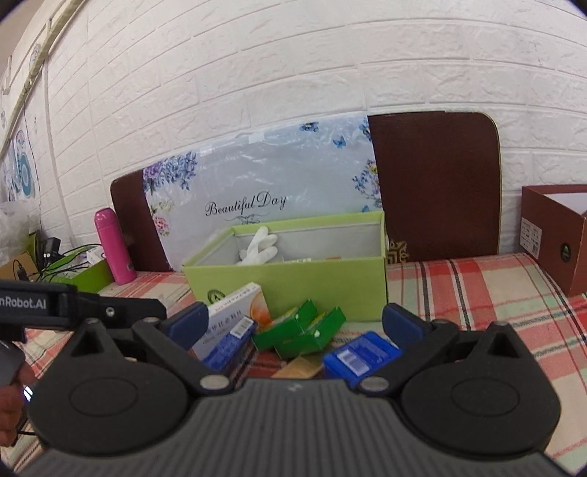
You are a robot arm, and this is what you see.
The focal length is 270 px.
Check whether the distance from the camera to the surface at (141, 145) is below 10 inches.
no
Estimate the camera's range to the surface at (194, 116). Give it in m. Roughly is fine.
0.48
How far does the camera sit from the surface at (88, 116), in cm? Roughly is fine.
56
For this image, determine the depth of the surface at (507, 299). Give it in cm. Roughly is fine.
27
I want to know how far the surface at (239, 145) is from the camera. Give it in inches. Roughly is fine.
18
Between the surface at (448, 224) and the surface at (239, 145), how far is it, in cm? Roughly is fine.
38
